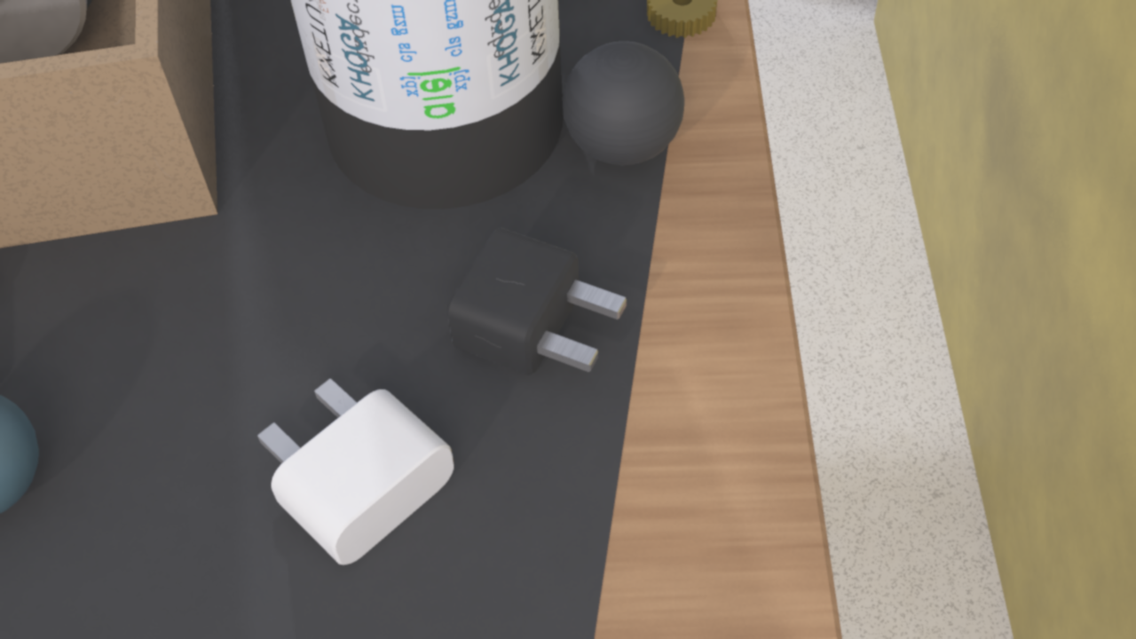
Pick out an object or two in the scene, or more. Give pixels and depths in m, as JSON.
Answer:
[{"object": "ball", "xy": [623, 103], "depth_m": 0.442}]

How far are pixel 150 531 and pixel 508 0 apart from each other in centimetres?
19.3

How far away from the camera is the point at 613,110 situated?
1.453ft

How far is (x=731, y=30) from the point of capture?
20.26 inches

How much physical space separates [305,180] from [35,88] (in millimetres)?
100

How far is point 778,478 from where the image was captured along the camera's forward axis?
39.9 centimetres

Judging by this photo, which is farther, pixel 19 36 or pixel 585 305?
pixel 19 36

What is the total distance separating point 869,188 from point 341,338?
101.9 centimetres

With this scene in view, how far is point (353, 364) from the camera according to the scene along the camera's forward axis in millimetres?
428

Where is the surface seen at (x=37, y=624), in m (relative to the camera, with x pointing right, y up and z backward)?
(-0.152, -0.087, -0.379)

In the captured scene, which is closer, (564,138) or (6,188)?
(6,188)

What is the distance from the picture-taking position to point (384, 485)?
1.235ft

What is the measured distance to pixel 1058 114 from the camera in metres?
0.939

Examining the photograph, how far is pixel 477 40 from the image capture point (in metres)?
0.408

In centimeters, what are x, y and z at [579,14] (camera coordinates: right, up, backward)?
(0.5, 12.0, -52.2)

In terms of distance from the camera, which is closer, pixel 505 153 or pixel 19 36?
pixel 505 153

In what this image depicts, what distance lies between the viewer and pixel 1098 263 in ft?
2.871

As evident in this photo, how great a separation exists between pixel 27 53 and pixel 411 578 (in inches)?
10.29
